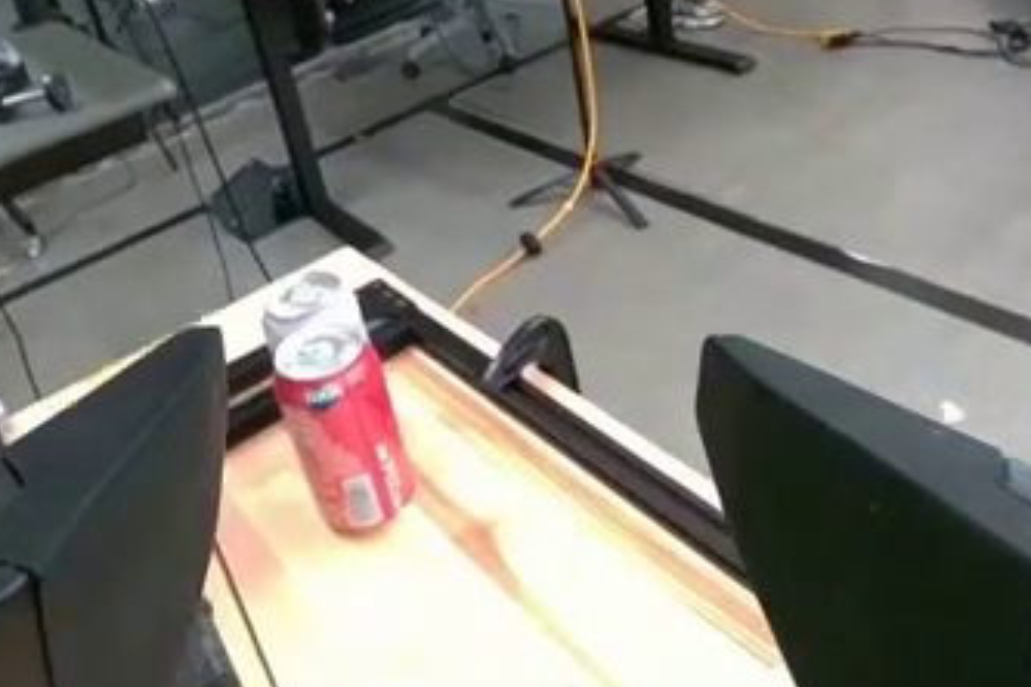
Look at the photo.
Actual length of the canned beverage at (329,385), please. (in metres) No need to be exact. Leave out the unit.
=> 0.13
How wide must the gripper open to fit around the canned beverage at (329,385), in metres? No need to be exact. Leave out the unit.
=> 0.06
